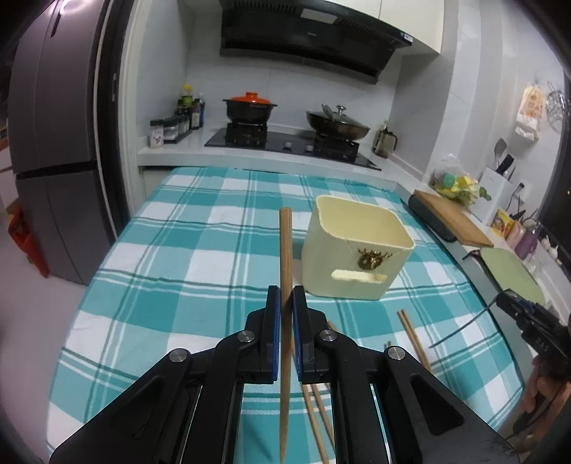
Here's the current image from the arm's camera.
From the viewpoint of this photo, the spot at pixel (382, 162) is 105.5 centimetres away.
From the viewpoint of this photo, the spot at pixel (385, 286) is 34.2 centimetres away.
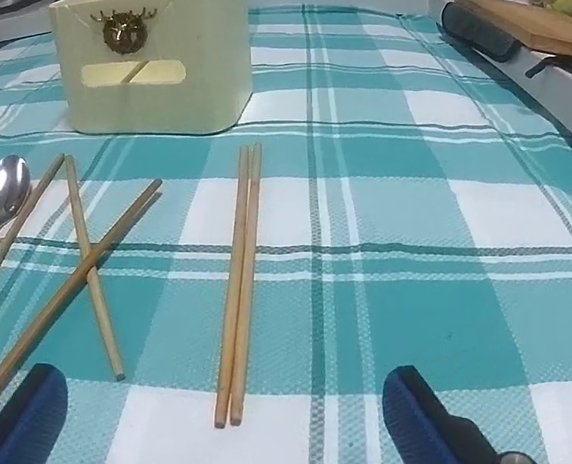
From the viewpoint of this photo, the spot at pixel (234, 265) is 24.4 centimetres away.
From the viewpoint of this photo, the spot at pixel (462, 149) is 35.9 centimetres away.
